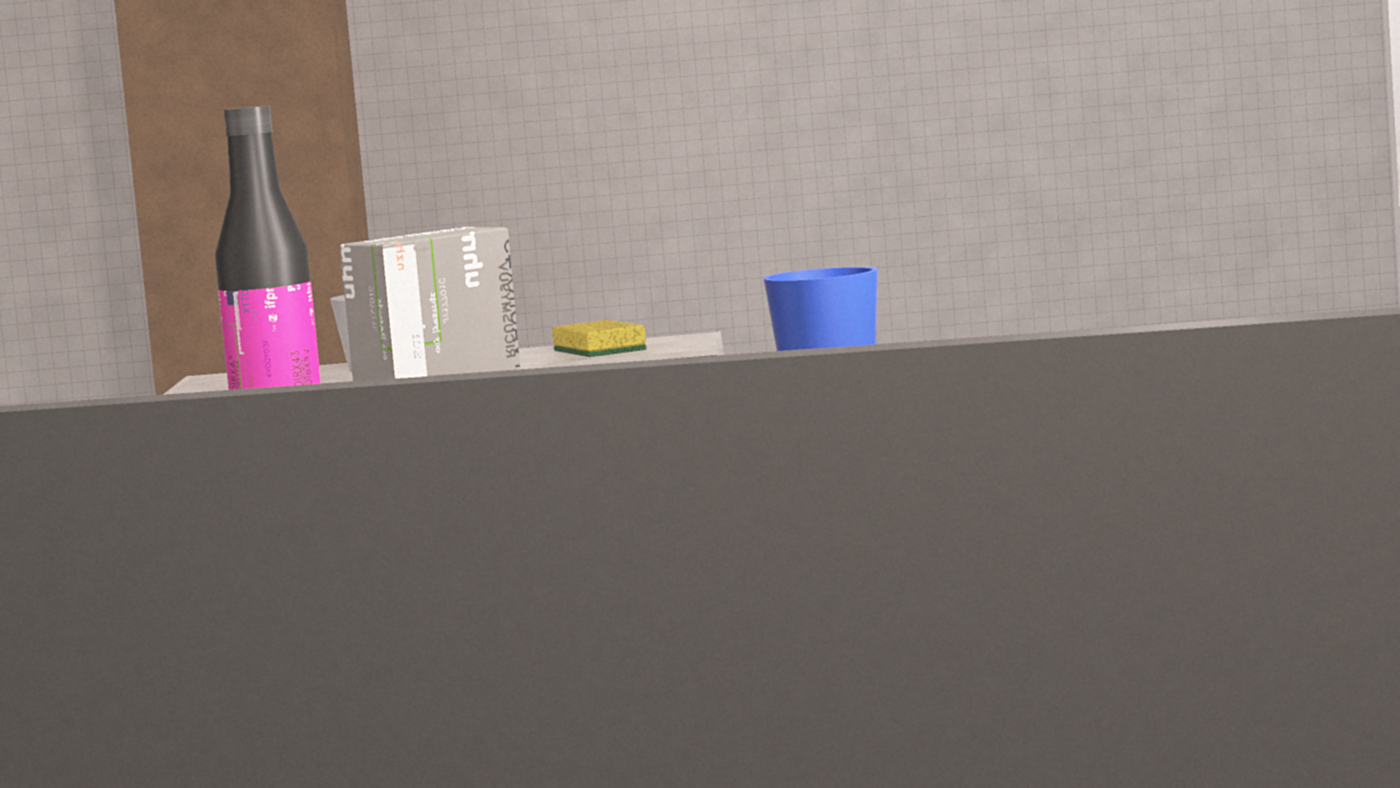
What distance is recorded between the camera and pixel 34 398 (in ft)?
15.415

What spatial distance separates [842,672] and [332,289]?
288.3cm

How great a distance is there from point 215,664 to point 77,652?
5.2 centimetres

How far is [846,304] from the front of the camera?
6.318 ft

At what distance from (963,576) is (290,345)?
3.274 ft

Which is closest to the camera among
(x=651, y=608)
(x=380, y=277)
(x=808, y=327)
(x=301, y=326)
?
(x=651, y=608)

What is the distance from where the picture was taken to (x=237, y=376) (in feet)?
6.783

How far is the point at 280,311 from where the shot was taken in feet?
6.749

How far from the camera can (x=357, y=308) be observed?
158.6cm

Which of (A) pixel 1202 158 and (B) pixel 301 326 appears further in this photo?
(A) pixel 1202 158

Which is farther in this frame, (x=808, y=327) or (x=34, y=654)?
(x=808, y=327)

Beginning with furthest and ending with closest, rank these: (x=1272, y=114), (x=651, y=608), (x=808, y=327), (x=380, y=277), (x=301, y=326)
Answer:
(x=1272, y=114)
(x=301, y=326)
(x=808, y=327)
(x=380, y=277)
(x=651, y=608)

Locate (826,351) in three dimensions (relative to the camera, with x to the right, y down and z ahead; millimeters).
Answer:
(45, -15, 1138)

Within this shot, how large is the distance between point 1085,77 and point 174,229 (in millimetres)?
1413

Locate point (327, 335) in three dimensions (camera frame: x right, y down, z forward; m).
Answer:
(-0.465, -0.073, 3.982)

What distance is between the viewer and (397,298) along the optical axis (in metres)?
1.569

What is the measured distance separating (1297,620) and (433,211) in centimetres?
361.2

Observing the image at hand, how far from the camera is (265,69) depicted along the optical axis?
3945 millimetres

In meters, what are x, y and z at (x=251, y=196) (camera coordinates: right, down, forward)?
(-0.289, -0.127, 2.058)

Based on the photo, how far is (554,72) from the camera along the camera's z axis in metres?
4.646

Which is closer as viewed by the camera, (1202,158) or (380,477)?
(380,477)

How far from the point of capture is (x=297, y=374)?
81.34 inches

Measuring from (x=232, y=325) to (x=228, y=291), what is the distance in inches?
0.87
